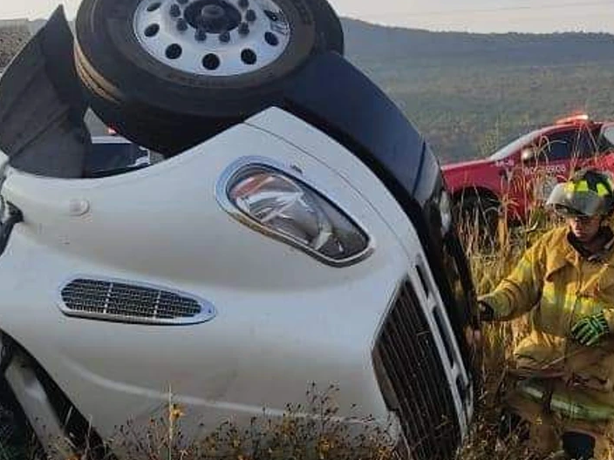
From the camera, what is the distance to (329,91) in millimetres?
3045

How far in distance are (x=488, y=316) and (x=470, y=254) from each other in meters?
2.13

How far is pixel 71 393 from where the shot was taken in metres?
2.72

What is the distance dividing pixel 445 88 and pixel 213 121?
245 feet

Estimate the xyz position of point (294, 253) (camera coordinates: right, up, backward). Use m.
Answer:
(-0.03, -0.05, -2.66)

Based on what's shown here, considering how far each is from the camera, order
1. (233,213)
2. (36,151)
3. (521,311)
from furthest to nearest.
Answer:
(521,311) > (36,151) > (233,213)

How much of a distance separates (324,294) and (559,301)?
1.68 metres

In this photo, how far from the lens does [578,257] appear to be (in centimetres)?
407

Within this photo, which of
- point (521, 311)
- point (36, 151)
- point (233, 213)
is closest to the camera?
point (233, 213)

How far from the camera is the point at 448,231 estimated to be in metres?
3.35

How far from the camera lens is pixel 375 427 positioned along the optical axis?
268cm

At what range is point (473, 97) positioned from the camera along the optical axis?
72.6 m

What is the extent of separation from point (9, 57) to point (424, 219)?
5.22 feet

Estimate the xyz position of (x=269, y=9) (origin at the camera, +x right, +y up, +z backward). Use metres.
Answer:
(-0.11, 0.61, -3.18)

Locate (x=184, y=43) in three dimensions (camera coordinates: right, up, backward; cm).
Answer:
(-33, 50, -305)

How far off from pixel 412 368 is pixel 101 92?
43.3 inches

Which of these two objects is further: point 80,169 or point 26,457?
point 80,169

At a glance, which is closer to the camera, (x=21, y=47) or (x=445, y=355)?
(x=445, y=355)

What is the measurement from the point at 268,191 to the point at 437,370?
689 millimetres

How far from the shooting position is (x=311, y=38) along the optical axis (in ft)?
10.3

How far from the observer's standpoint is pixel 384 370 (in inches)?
106

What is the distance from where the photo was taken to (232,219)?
8.68ft

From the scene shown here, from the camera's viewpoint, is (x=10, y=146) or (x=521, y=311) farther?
(x=521, y=311)
